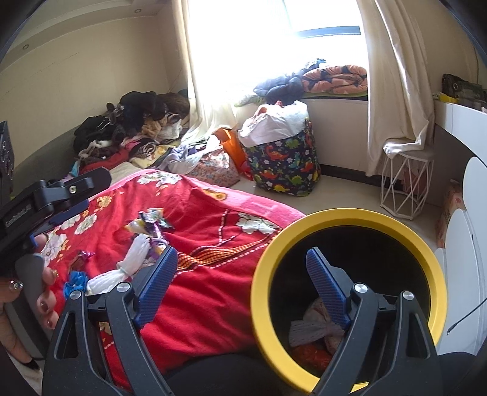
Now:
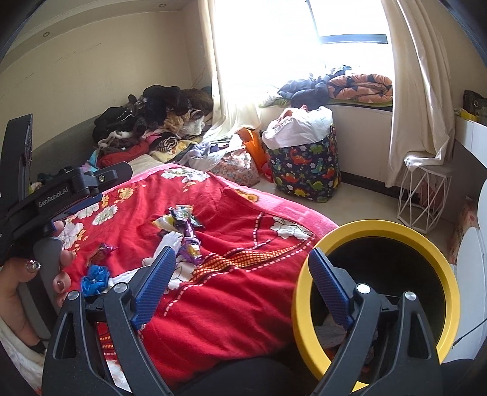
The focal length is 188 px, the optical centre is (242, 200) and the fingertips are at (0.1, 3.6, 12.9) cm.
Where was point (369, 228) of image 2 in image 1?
[341, 217]
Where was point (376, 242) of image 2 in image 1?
[351, 231]
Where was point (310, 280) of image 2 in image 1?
[267, 274]
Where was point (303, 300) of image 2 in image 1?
[259, 296]
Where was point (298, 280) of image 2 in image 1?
[254, 273]
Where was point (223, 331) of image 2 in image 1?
[189, 328]
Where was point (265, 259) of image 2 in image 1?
[229, 255]
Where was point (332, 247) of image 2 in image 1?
[297, 238]
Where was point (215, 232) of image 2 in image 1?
[183, 232]
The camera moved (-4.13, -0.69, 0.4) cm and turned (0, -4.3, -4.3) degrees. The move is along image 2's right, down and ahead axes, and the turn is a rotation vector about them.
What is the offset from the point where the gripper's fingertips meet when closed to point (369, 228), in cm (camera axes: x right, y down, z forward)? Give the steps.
In image 1: (341, 217)
Lens distortion: too large to triangulate
Depth ≈ 24.3 cm
Right of the camera ≈ 20.0 cm
Down from the camera ≈ 4.5 cm
Offset = (right, down, depth) − fingertips = (20.0, 4.5, 24.3) − (0.1, 3.6, 12.9) = (19.9, 0.9, 11.4) cm
Between the fingers? no
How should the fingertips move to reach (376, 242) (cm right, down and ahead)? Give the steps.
In image 1: (351, 231)
Lens distortion: too large to triangulate
Depth ≈ 24.0 cm
Right of the camera ≈ 21.8 cm
Down from the camera ≈ 6.8 cm
Offset = (right, down, depth) − fingertips = (21.8, 6.8, 24.0) − (0.1, 3.6, 12.9) = (21.7, 3.2, 11.1) cm
Between the fingers? no
